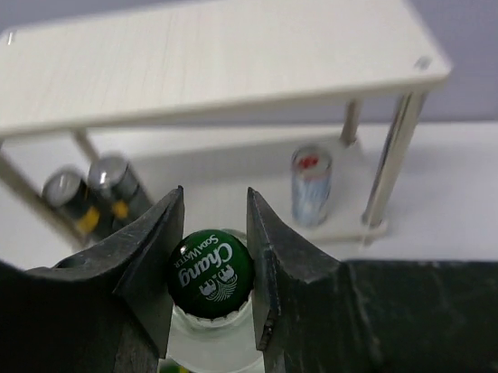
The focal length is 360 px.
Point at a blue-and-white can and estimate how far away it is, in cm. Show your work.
Position in the image: (311, 160)
Opposite edges: (292, 186), (330, 186)
Span in pixels = 330 - 292 = 38 px
Physical span ≈ 4.9 cm
Distance from the camera = focal length · physical span / span in pixels = 360 · 4.9 / 38 = 46.4 cm
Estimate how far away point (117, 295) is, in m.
0.06
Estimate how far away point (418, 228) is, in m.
0.56
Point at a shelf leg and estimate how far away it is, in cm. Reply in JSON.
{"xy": [409, 106], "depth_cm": 34.5}
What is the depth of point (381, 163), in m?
0.43
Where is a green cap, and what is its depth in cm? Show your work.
Position in the image: (211, 269)
Opposite edges: (210, 229), (210, 318)
Span in pixels = 318 - 229 = 89 px
Physical span ≈ 2.6 cm
Distance from the camera = focal length · physical span / span in pixels = 360 · 2.6 / 89 = 10.5 cm
